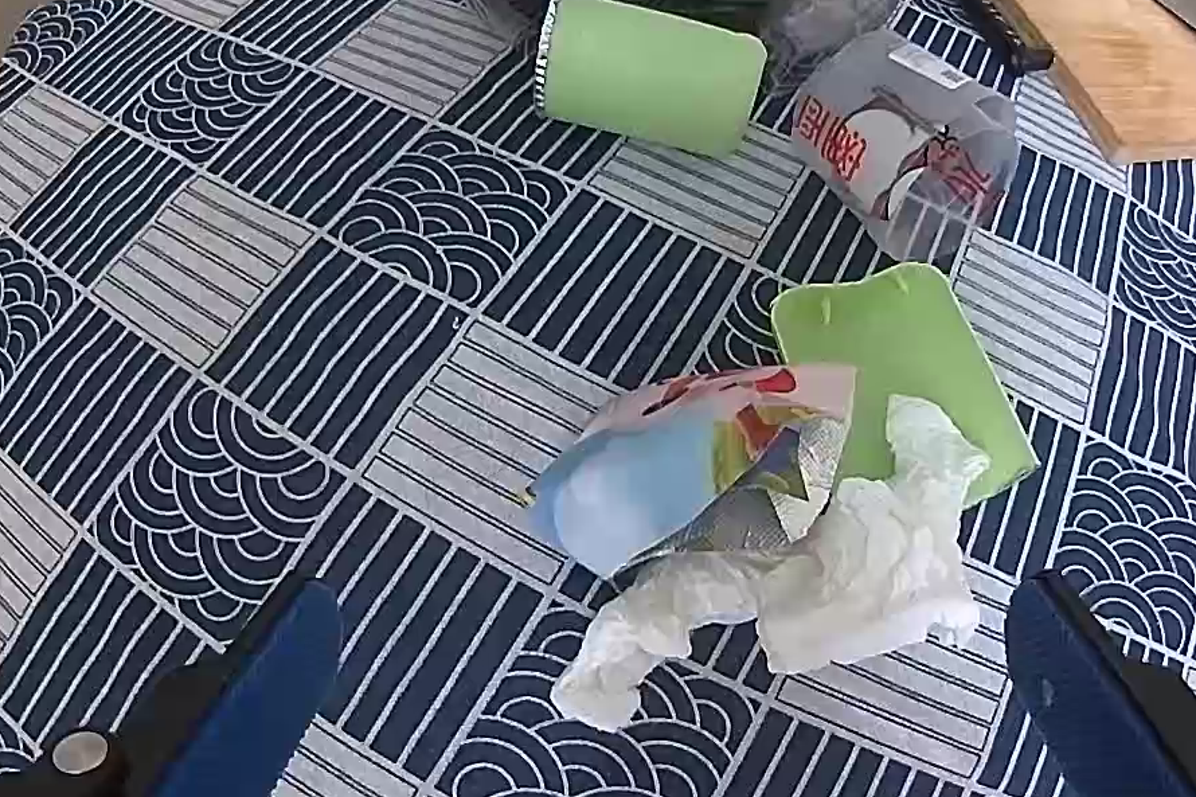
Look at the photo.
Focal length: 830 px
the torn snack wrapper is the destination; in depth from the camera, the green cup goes closer
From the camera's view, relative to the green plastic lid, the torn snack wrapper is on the left.
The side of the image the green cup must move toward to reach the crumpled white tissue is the right.
